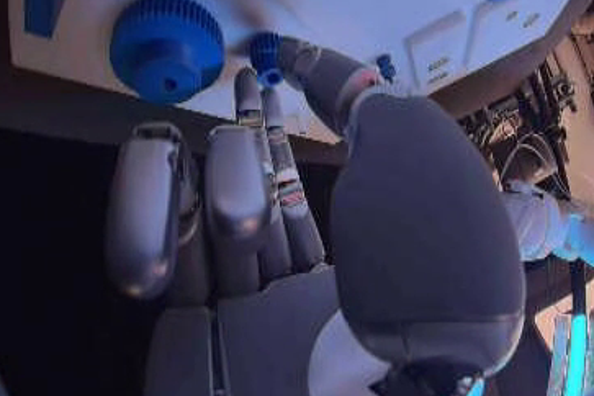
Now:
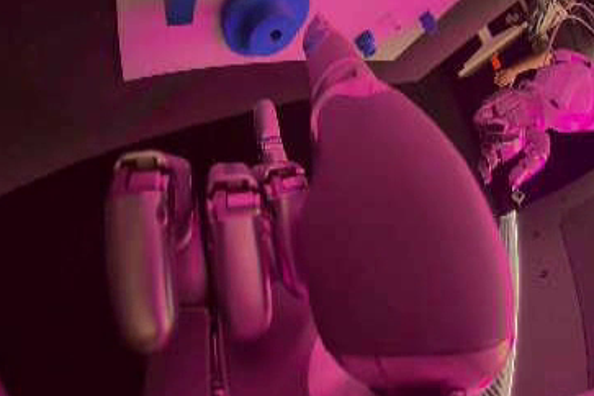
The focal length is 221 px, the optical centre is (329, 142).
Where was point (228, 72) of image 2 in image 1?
[130, 103]
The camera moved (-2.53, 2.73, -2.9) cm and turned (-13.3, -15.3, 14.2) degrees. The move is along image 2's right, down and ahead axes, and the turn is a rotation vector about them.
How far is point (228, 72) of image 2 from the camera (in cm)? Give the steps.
Same point in image 1: (130, 103)
Lens distortion: too large to triangulate
Estimated depth ≈ 18.5 cm
